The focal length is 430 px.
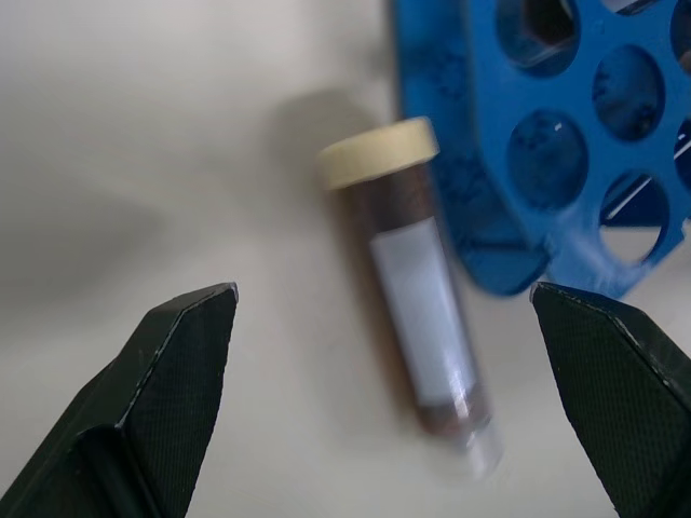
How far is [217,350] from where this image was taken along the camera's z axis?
0.089 metres

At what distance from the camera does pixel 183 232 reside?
127 mm

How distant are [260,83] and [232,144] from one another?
0.066 ft

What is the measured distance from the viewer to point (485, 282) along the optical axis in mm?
153

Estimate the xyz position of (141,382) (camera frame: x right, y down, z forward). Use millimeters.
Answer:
(-30, 18, 61)

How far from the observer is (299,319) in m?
0.143

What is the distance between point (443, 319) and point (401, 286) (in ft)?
0.060

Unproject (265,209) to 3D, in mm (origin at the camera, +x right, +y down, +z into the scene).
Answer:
(-26, -16, 134)

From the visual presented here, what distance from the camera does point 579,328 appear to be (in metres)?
0.082

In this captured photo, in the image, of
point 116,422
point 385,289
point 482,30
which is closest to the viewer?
point 116,422

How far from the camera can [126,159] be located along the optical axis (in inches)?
4.73

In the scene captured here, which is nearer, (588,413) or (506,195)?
(588,413)

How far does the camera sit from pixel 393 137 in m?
0.119

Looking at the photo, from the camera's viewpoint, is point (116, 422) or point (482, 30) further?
point (482, 30)

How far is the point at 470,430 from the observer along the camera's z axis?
5.82 inches

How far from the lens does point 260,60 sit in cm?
12.7

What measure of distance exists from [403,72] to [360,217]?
0.163 feet

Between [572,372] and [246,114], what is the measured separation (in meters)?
0.109

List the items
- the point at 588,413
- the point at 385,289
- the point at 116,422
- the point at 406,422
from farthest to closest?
1. the point at 406,422
2. the point at 385,289
3. the point at 588,413
4. the point at 116,422

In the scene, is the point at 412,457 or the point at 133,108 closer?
the point at 133,108

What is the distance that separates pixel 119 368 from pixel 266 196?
0.259ft

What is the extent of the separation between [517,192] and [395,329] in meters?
0.056

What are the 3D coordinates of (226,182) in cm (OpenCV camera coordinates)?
(-3.7, -2.4, 12.9)
